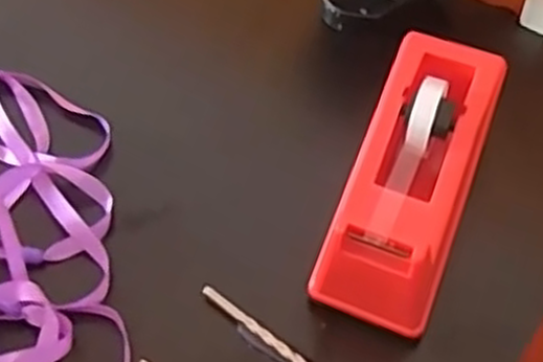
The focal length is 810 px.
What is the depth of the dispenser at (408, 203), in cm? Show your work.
Edge pixels: (455, 42), (361, 319)
True span ≈ 15.8 cm
Span in the image = sqrt((455 - 361)^2 + (319 - 42)^2) = 293 px
Depth = focal length * true span / span in the image = 810 * 15.8 / 293 = 43.7 cm
